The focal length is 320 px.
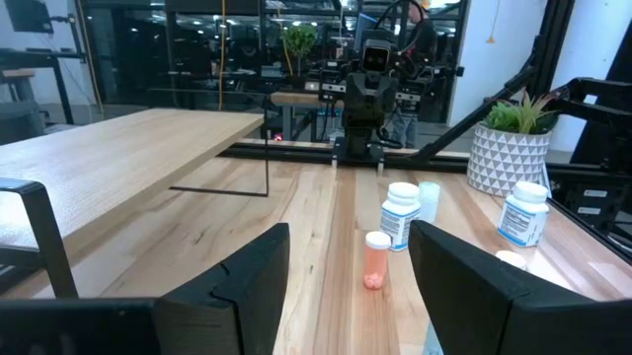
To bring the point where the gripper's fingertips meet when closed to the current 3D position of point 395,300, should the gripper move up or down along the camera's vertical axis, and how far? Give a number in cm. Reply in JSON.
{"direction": "down", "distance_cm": 10.9}

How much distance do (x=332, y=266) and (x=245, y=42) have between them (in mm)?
3198

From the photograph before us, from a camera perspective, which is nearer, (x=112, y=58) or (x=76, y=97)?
(x=76, y=97)

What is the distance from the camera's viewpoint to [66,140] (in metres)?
0.34

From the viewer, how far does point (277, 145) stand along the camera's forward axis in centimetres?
81.8

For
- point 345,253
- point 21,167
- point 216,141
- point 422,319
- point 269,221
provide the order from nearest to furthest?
point 21,167 < point 422,319 < point 216,141 < point 345,253 < point 269,221

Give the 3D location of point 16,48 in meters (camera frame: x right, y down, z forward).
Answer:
(-2.653, -1.160, 2.779)

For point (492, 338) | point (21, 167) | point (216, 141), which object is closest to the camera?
point (492, 338)

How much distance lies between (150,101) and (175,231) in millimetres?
3528

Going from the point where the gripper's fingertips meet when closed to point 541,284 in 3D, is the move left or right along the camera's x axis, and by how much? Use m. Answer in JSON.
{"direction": "right", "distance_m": 0.034}

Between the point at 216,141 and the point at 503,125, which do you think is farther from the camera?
the point at 503,125

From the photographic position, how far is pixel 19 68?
259.3 cm

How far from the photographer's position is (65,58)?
2.94 m

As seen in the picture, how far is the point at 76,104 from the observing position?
10.264 ft

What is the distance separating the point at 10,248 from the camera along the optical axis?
0.525ft

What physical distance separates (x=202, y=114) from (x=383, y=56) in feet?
1.06

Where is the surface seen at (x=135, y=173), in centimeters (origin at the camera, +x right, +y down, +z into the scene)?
(-14.9, -0.6, 25.9)

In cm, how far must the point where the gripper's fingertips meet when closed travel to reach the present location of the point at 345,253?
32.0

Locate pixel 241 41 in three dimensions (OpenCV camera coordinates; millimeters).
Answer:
(-767, -1375, 3142)

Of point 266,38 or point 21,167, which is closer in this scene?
point 21,167

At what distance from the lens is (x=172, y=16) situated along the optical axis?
3.18 m

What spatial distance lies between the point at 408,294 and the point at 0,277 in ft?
1.43

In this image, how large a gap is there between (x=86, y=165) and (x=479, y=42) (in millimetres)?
4158

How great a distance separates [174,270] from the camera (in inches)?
14.77

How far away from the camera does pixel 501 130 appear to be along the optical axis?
0.60 metres

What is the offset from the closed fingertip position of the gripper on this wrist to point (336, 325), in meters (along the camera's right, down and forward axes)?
(0.006, 0.121, 0.198)

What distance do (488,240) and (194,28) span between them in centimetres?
350.7
